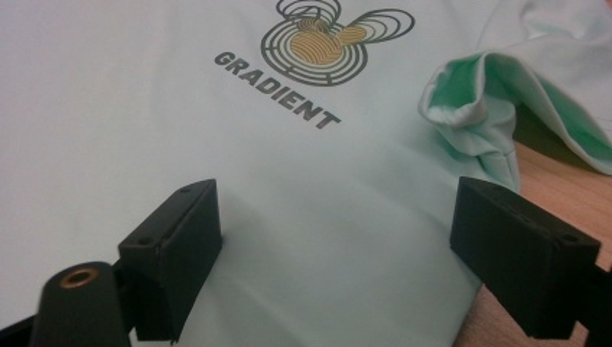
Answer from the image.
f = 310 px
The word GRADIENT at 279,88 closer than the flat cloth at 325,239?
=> no
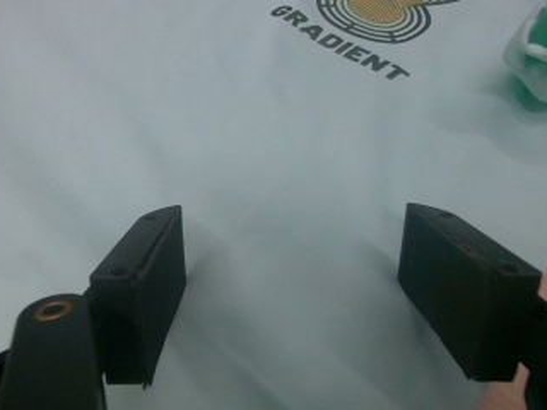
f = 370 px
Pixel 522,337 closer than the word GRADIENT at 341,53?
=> yes
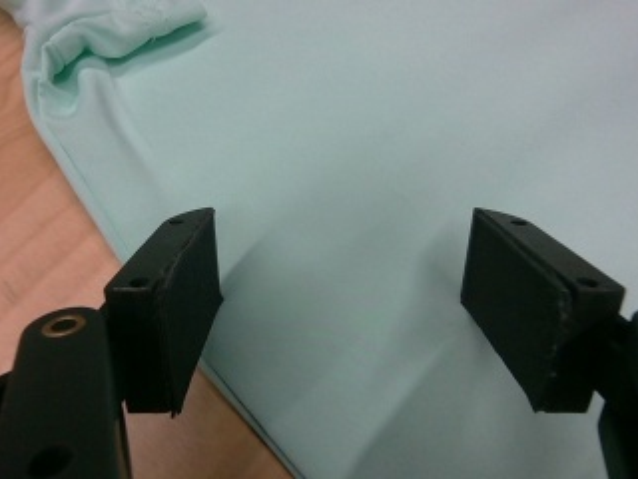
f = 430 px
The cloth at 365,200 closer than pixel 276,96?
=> yes
